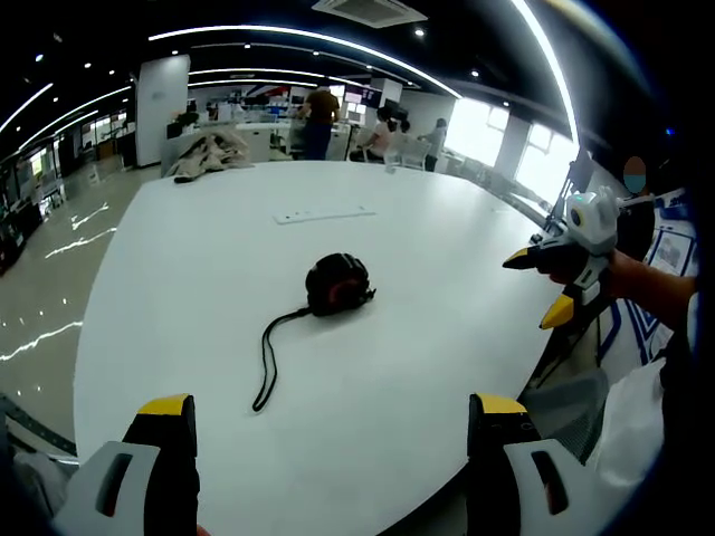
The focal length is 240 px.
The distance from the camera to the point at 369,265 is 0.465 meters.
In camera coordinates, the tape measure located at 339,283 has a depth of 0.310 meters.
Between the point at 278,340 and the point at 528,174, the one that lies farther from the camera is the point at 528,174.
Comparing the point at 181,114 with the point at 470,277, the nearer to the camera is the point at 470,277.
